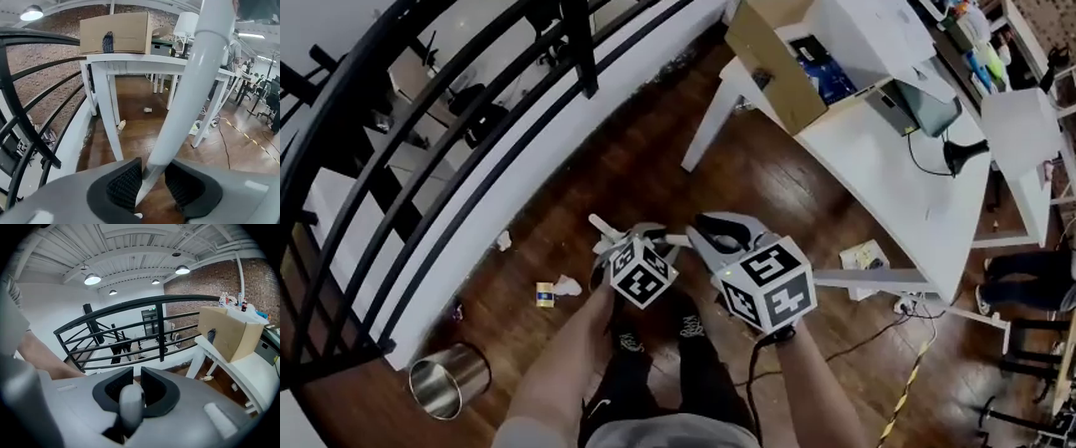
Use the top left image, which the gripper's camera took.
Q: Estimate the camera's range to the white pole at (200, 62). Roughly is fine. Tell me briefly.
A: The white pole at (200, 62) sits about 60 mm away.
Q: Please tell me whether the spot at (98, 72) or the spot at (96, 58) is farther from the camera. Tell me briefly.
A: The spot at (98, 72).
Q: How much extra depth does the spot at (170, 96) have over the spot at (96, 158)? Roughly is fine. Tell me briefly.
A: Looks like 553 mm.
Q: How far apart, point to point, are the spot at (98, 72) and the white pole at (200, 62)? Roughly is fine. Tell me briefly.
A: Roughly 353 mm.
